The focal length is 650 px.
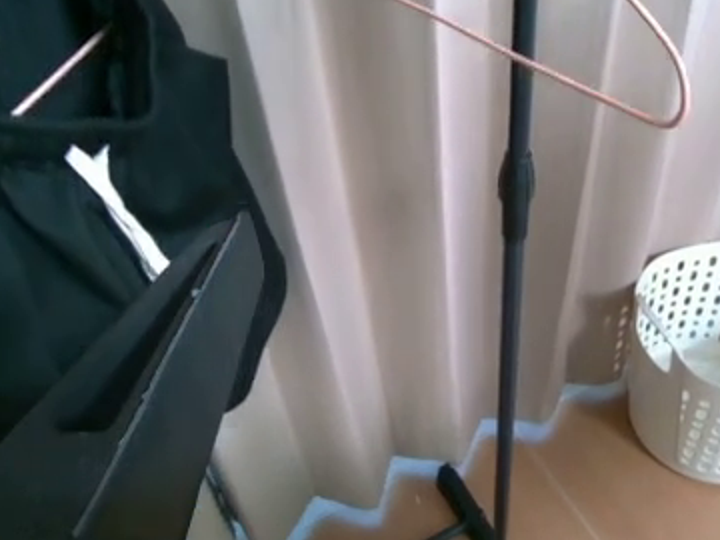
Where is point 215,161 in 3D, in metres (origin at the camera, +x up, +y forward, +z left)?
(0.082, 0.510, 0.106)

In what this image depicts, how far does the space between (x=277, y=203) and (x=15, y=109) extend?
12.54 inches

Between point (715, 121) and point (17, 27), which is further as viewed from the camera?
point (715, 121)

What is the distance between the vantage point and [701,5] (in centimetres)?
80.8

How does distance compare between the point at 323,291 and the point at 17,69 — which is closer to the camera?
the point at 17,69

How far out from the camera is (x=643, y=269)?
114.2 cm

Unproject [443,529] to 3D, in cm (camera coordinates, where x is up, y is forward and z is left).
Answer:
(-46.5, 117.0, -15.1)

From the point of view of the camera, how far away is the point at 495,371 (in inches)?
47.34

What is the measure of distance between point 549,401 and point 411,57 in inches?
31.19

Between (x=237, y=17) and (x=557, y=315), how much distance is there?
0.72 meters

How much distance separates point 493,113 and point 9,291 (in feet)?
2.14

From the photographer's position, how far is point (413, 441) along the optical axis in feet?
3.97

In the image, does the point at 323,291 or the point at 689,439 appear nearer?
the point at 323,291

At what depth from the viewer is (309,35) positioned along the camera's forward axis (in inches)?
26.47

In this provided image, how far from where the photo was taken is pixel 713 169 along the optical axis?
1.07 metres

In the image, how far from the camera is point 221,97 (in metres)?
0.50

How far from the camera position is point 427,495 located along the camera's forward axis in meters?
1.24

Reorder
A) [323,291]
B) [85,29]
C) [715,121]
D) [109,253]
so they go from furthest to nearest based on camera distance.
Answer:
[715,121]
[323,291]
[85,29]
[109,253]

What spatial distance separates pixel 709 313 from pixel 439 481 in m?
0.67

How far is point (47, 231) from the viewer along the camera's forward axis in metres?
0.37

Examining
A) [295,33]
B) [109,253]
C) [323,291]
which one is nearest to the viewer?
[109,253]

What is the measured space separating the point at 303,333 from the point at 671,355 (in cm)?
59.9

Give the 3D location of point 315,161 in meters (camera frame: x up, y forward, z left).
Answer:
(0.123, 0.749, 0.048)
